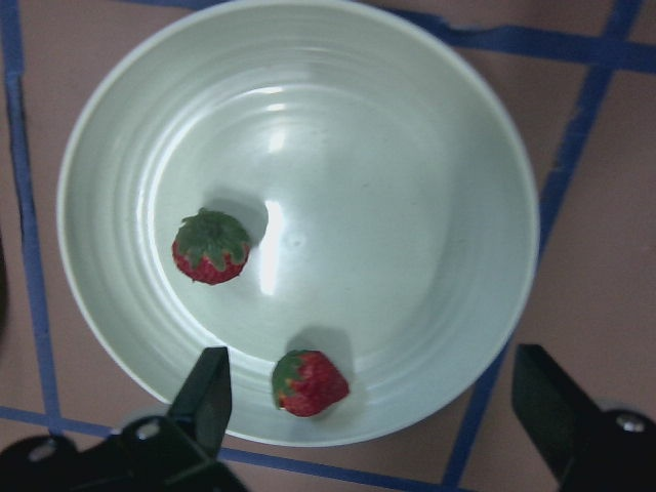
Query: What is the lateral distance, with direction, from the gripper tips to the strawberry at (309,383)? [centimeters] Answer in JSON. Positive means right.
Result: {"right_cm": -2.6}
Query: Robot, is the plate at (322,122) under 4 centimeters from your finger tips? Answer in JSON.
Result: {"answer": false}
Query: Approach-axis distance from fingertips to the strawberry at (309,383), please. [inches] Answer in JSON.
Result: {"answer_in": 2.4}
